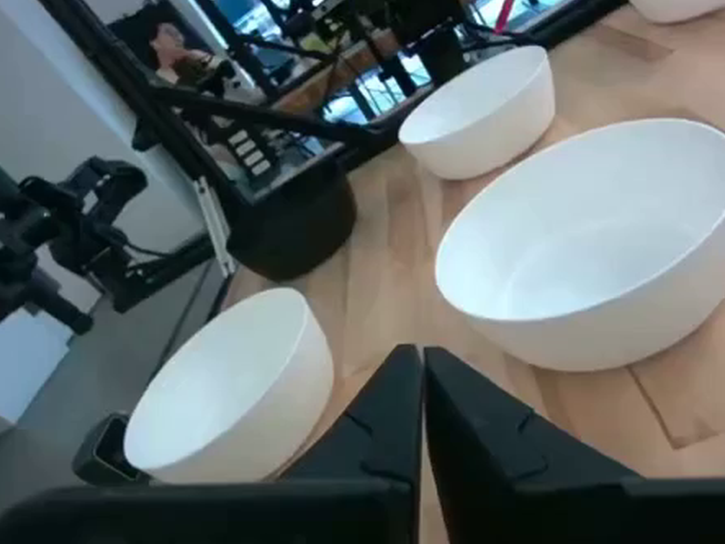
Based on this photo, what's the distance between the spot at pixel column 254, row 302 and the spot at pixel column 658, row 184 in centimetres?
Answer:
approximately 30.0 centimetres
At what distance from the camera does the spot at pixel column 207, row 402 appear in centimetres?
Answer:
approximately 43.0 centimetres
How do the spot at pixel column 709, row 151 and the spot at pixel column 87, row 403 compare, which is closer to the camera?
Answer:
the spot at pixel column 709, row 151
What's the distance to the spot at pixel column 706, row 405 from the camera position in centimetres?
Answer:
approximately 21.7 centimetres
